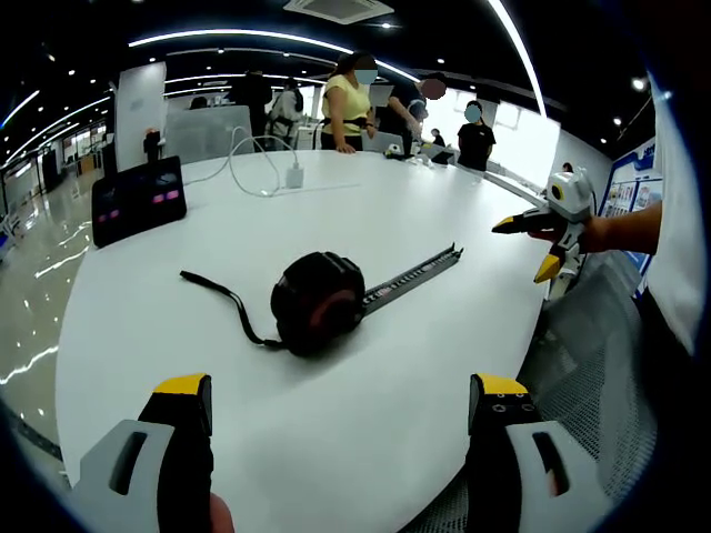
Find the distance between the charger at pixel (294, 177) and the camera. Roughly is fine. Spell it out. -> fifty-six centimetres
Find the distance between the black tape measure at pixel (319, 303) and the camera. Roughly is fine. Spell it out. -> eighteen centimetres
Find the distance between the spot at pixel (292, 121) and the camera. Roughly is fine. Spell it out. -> two hundred forty-eight centimetres
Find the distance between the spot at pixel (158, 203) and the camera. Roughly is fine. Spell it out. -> thirty-four centimetres
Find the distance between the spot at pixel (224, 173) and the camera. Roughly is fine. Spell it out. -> sixty-six centimetres
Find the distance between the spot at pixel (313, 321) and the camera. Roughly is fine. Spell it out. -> eighteen centimetres
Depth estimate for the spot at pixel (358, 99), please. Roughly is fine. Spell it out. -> one hundred thirty-two centimetres
